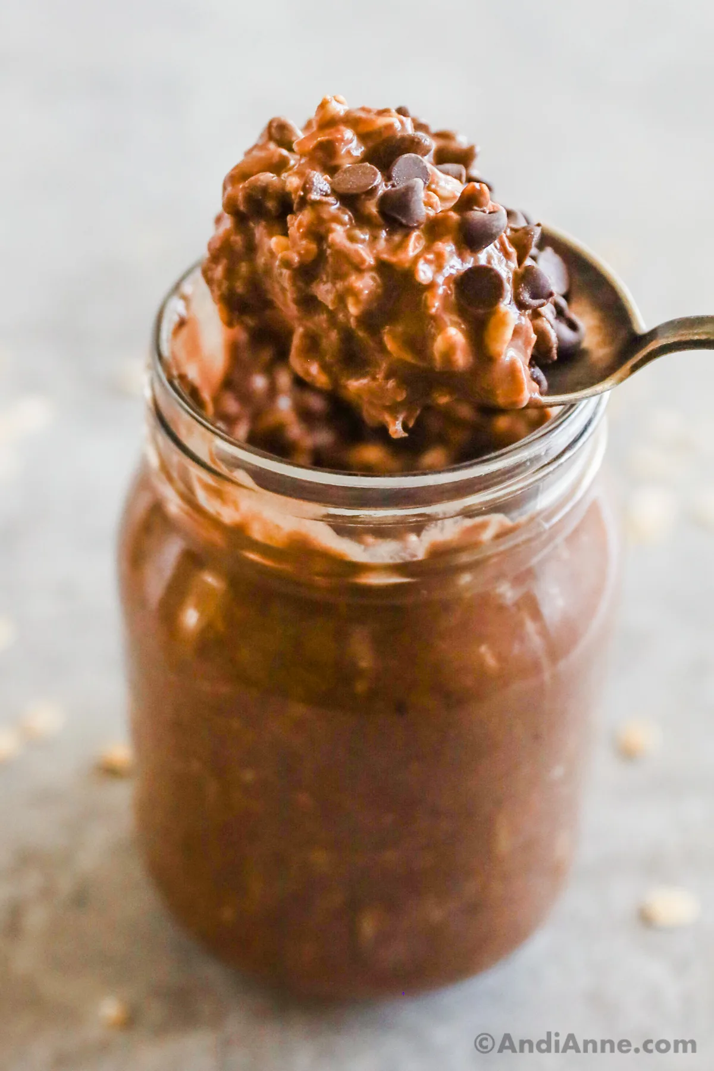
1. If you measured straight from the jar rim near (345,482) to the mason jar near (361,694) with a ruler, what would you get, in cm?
3.8 centimeters
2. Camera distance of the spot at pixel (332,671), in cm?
30.0 centimeters
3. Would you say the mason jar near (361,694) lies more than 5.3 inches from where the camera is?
yep
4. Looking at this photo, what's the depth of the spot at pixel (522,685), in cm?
30.9 centimeters
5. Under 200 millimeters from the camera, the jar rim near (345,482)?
nope
